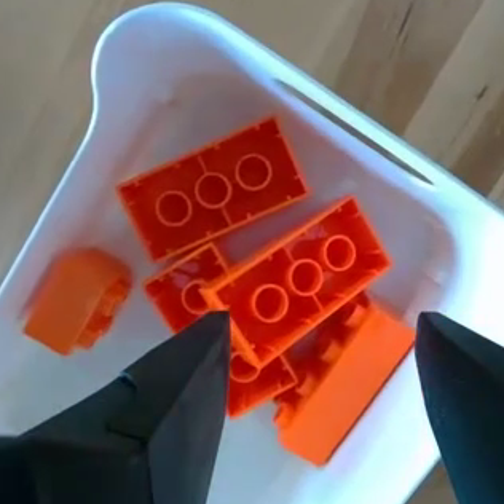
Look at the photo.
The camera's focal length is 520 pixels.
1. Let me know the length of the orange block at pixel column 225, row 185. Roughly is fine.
0.06 m.
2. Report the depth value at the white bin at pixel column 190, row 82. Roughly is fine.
0.21 m.
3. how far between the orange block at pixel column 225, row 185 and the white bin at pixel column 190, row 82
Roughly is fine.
0.05 m.
